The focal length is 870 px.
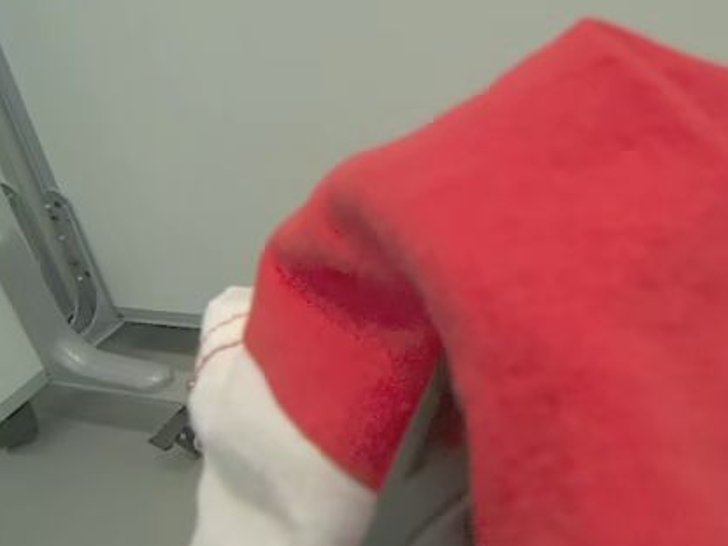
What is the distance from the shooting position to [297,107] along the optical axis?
2.773 ft

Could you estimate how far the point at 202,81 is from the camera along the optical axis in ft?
2.89

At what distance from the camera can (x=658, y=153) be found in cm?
9.0

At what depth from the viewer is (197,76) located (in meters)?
0.88

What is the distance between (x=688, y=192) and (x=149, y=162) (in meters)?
0.92

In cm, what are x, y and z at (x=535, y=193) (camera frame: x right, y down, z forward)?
(1.9, -0.8, 9.2)

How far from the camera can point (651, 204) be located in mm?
88

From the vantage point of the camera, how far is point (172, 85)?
899 mm

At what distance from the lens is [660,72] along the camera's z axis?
0.320 feet

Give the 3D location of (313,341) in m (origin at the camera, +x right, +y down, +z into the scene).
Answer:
(-0.006, 0.009, 0.115)

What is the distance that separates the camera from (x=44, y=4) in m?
0.92

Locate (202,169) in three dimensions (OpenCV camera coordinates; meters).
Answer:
(-0.166, -0.108, 0.941)

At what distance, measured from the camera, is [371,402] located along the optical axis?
109mm
